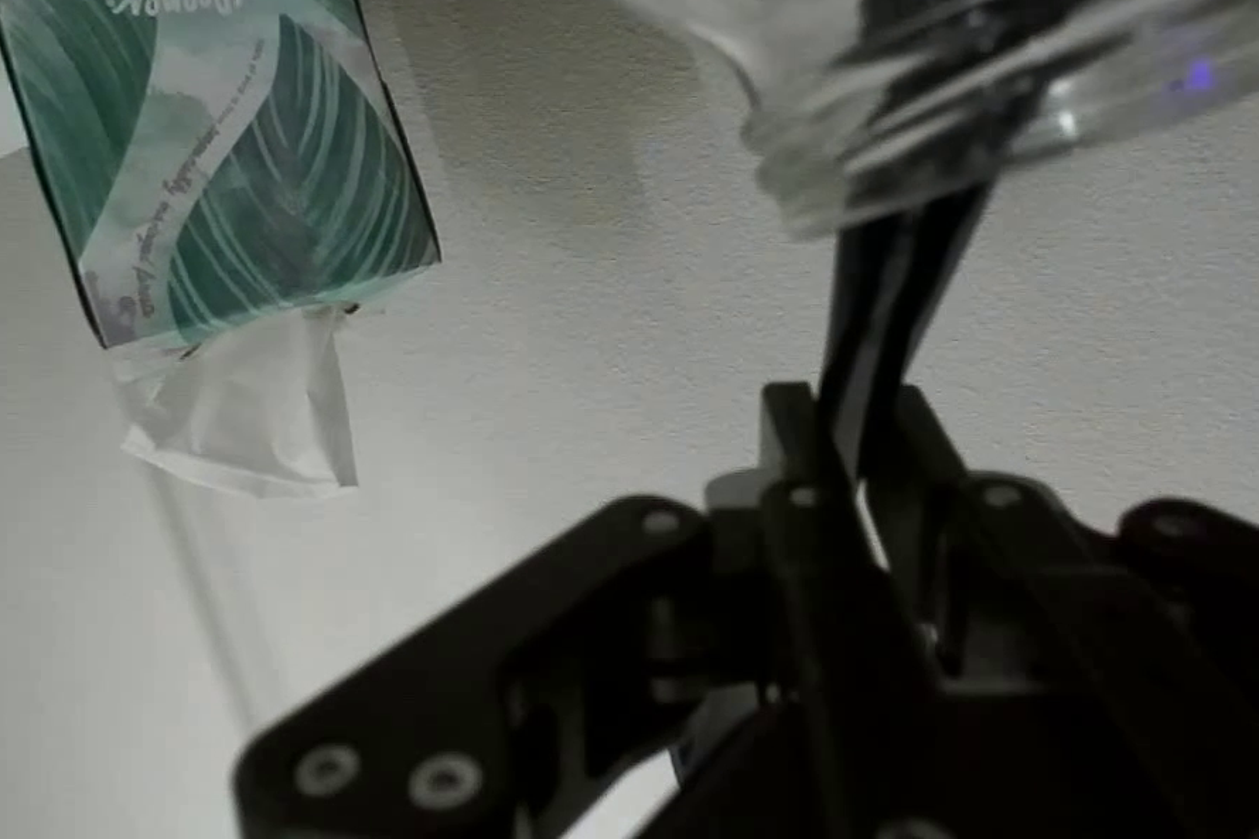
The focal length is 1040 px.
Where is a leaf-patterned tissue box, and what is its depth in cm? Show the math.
Location: (227, 171)
Endpoints: (37, 170), (377, 72)
Size in pixels = sqrt((377 - 37)**2 + (170 - 72)**2) = 354 px
Actual size ~ 11.2 cm
Distance from the camera = focal length * actual size / size in pixels = 1040 * 11.2 / 354 = 32.9 cm
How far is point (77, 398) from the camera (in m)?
0.728
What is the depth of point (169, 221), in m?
0.334
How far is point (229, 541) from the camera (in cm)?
71.2
